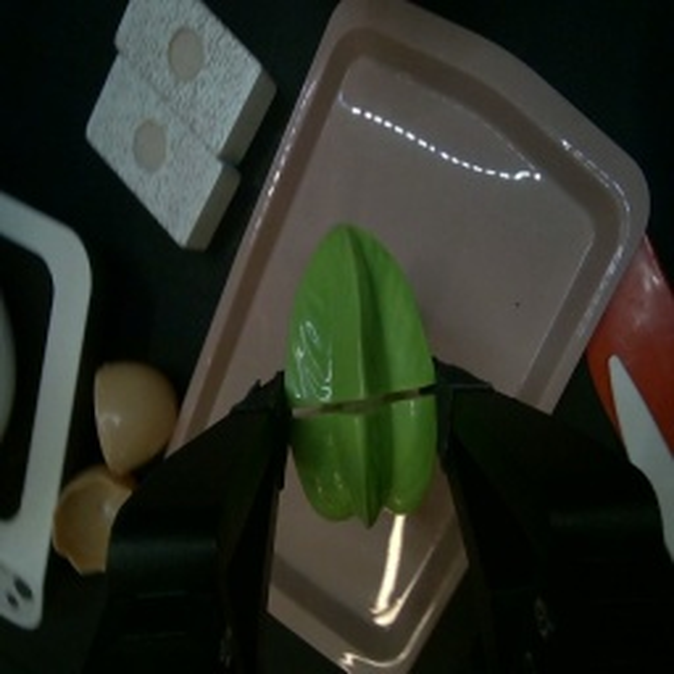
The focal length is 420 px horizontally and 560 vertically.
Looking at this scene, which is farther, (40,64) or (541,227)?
(40,64)

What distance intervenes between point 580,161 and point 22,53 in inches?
12.11

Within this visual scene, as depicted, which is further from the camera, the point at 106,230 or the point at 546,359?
the point at 106,230

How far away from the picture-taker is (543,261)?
182mm

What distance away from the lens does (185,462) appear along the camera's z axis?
89mm

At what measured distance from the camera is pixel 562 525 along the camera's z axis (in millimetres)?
71

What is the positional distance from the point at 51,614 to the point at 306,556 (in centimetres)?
18.5

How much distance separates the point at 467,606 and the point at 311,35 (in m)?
0.223

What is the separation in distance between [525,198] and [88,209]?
236 mm

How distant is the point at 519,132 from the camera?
177mm

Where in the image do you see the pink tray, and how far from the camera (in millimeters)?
(501,225), 185 millimeters

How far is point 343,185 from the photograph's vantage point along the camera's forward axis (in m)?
0.200

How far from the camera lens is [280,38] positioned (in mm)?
203

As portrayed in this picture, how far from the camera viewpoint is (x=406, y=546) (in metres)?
0.205

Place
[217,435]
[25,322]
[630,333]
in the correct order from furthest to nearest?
[25,322]
[630,333]
[217,435]

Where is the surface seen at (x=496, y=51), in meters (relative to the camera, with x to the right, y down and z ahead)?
(0.067, -0.090, 0.172)

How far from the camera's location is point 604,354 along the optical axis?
178mm

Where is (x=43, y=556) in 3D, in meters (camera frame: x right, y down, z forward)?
(-0.160, 0.089, 0.223)
